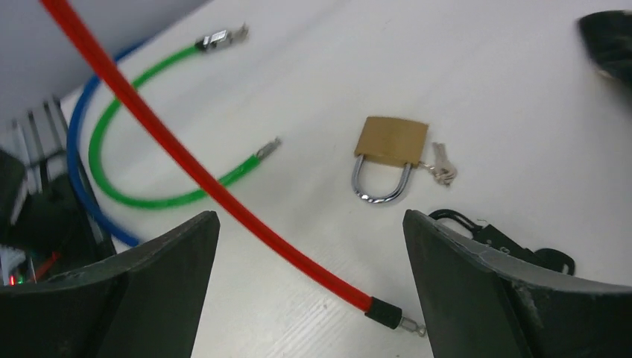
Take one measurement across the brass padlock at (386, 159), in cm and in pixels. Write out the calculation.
Real size ~ 6.2 cm
Opposite edges: (354, 150), (412, 167)
Size in the image = sqrt((412 - 354)**2 + (167 - 150)**2) = 60 px
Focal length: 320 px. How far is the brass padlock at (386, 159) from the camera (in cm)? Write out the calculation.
Distance from the camera = focal length * real size / size in the image = 320 * 6.2 / 60 = 33.1 cm
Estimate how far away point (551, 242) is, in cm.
26.4
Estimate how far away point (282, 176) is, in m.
0.36
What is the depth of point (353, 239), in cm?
30.7
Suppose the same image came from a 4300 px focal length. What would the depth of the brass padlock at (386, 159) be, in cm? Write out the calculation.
Distance from the camera = focal length * real size / size in the image = 4300 * 6.2 / 60 = 444.3 cm
